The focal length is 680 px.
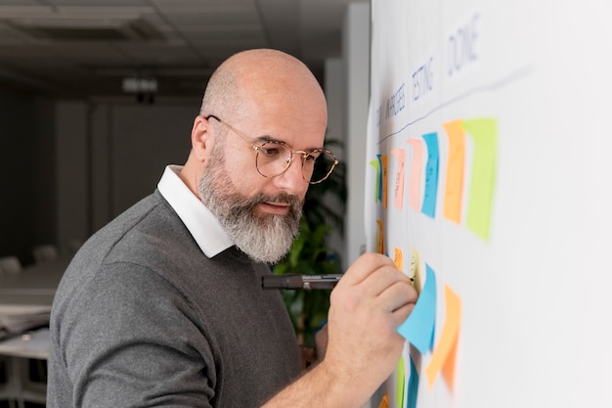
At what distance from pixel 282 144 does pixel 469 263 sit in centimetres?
58

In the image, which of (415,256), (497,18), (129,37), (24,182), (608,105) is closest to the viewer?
(608,105)

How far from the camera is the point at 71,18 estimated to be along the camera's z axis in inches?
201

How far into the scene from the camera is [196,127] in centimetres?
126

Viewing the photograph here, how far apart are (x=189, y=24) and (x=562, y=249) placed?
17.9ft

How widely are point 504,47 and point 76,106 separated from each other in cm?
1248

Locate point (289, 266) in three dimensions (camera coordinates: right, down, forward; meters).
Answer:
(-0.11, 0.42, 4.59)

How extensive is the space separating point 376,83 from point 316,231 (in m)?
3.66

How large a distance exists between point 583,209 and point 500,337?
0.14m

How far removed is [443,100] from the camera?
1.93 feet

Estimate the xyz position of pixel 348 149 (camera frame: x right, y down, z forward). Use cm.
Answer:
(32, -42, 514)

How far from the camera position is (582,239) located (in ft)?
1.02

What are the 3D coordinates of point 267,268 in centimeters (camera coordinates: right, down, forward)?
(-9, 15, 161)

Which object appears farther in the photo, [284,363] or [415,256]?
[284,363]

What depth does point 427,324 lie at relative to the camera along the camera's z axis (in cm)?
64

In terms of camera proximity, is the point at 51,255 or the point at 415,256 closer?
the point at 415,256

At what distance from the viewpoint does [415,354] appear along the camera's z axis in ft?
2.52

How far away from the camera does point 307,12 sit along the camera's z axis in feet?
16.1

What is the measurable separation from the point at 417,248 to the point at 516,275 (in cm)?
35

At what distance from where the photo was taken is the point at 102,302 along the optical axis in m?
0.91

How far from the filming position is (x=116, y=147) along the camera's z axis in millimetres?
12180

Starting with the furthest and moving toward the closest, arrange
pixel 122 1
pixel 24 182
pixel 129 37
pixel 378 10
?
1. pixel 24 182
2. pixel 129 37
3. pixel 122 1
4. pixel 378 10

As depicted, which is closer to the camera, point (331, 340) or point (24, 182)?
point (331, 340)
